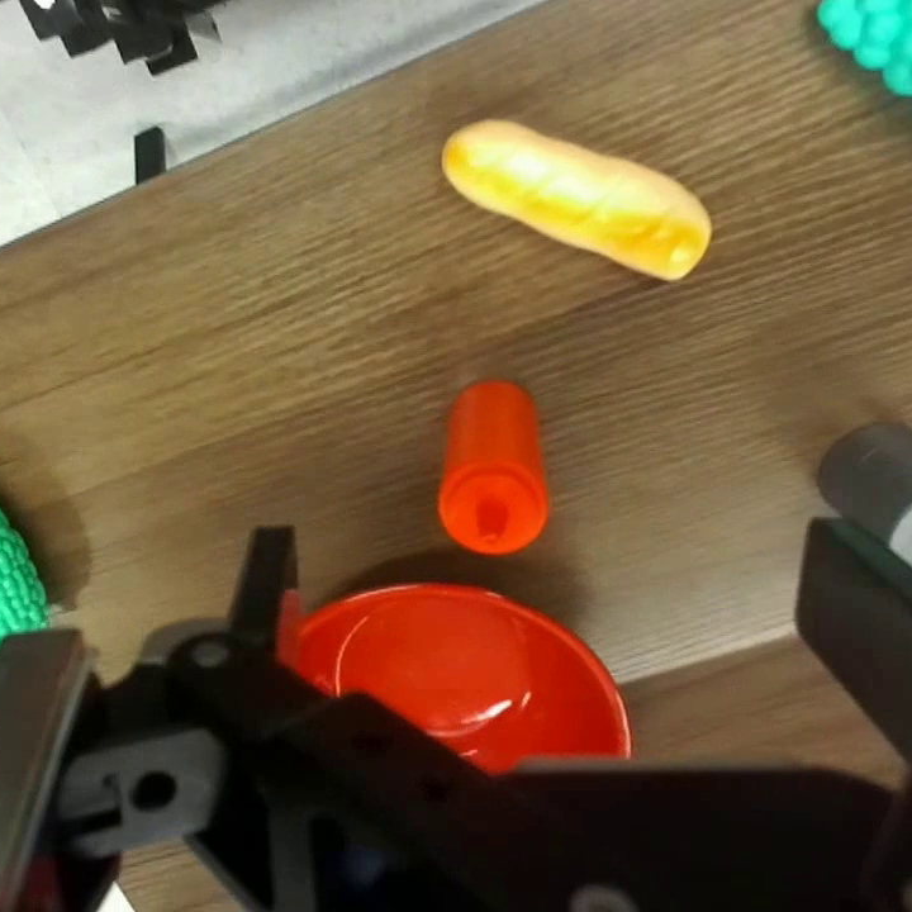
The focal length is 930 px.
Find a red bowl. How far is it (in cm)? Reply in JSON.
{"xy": [479, 669], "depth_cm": 42.6}
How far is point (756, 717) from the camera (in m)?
0.428
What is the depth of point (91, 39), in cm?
32.0
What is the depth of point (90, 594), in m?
0.424
